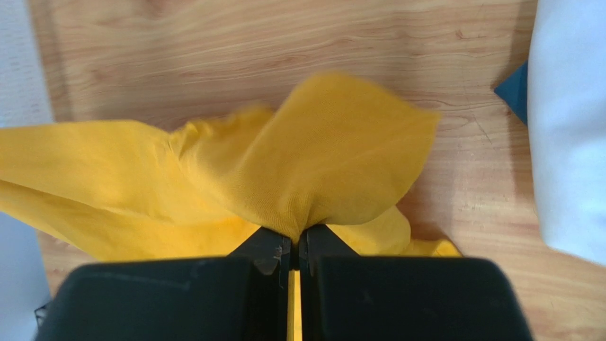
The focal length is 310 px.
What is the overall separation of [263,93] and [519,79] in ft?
0.846

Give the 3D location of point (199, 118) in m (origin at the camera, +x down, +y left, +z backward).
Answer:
(-0.071, 0.137, -0.419)

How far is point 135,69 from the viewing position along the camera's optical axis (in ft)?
1.466

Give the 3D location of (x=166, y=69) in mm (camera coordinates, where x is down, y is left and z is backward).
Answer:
(-139, 185, -425)

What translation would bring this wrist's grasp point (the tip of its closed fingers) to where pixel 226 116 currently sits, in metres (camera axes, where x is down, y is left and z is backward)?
(-0.087, 0.096, -0.253)

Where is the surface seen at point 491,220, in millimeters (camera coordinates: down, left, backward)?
(52, -194, -305)

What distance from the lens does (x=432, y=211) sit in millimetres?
325

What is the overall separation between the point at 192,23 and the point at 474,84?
339mm

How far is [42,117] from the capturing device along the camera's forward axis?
0.534 metres

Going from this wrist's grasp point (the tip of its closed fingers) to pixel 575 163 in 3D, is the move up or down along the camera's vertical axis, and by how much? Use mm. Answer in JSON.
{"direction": "up", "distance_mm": 21}

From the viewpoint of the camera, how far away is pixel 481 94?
0.940 ft

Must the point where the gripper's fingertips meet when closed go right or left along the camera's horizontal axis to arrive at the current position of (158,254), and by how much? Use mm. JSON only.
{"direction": "left", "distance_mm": 157}

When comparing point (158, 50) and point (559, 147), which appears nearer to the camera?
point (559, 147)

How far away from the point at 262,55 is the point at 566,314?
0.419m

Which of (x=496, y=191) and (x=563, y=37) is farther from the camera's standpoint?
(x=496, y=191)

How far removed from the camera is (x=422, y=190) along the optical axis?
325 millimetres

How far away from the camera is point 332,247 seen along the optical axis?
86 millimetres

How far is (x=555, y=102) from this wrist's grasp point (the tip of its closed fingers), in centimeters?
21.0

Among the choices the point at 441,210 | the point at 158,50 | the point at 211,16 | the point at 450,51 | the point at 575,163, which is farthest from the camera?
the point at 158,50

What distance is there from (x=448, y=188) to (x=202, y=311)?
1.074 ft

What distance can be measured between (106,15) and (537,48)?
53.2cm

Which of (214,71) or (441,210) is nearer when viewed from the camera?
(441,210)

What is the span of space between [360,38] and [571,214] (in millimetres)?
236

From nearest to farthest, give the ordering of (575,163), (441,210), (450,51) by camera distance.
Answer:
(575,163)
(450,51)
(441,210)

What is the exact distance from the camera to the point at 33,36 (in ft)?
1.676

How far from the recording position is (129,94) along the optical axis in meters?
0.462

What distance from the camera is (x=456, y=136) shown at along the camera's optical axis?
302 millimetres
